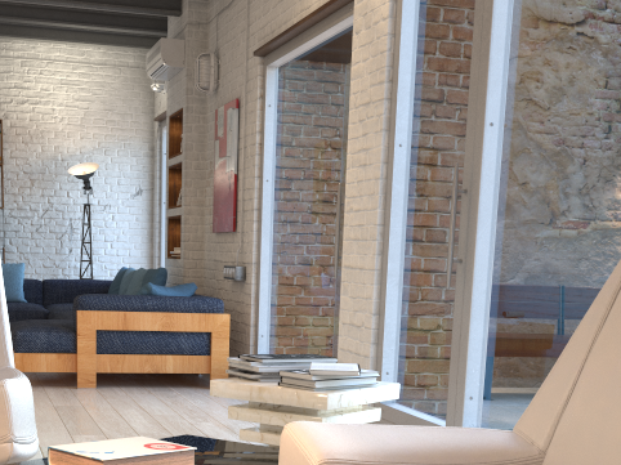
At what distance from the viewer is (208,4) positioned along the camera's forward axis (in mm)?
9990

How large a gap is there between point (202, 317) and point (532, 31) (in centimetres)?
395

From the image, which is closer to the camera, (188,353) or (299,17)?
(299,17)

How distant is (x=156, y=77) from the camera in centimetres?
1065

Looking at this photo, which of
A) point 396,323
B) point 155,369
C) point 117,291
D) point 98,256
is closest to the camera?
point 396,323

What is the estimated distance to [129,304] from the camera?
25.7 ft

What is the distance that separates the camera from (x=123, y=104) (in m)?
12.5

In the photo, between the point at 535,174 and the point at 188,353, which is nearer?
the point at 535,174

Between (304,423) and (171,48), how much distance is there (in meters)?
7.58

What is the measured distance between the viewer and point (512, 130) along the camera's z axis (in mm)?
4688

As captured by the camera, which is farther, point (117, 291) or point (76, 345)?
point (117, 291)

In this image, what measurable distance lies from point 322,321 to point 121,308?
1.64 meters

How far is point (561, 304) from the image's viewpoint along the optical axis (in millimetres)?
4186

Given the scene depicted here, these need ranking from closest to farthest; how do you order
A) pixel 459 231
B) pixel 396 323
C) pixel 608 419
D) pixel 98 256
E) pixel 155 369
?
pixel 608 419 → pixel 459 231 → pixel 396 323 → pixel 155 369 → pixel 98 256

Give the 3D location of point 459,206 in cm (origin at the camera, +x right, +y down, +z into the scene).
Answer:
(65, -10, 512)

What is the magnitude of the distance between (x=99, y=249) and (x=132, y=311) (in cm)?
470

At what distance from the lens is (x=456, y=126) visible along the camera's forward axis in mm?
5209

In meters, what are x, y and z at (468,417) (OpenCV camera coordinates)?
(0.68, 0.77, 4.77)

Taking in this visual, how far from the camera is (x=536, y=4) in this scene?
4.58 metres

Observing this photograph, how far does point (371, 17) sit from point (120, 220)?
6903 mm

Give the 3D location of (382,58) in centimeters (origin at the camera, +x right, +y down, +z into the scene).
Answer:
(35, -82, 589)

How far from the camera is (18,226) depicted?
12187 millimetres

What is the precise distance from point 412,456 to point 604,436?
469 millimetres
